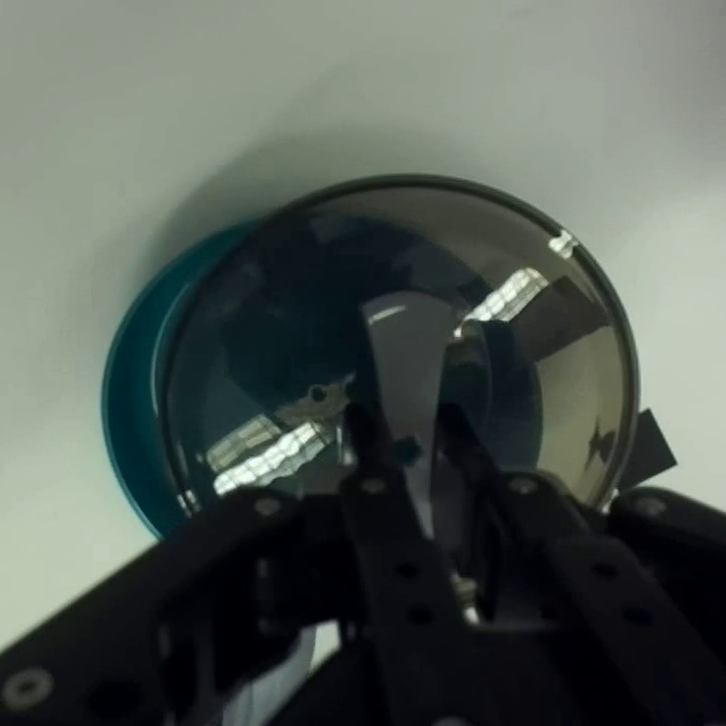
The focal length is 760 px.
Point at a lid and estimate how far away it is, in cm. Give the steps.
Position in the image: (425, 253)
Opposite edges: (165, 345), (630, 338)
Size in pixels = √((630 - 165)² + (345 - 338)²) = 465 px
Physical size ≈ 11.9 cm
Distance from the camera = focal length × physical size / size in pixels = 760 × 11.9 / 465 = 19.4 cm
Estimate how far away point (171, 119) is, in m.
0.198
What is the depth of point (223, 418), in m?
0.195
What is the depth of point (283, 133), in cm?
19.6
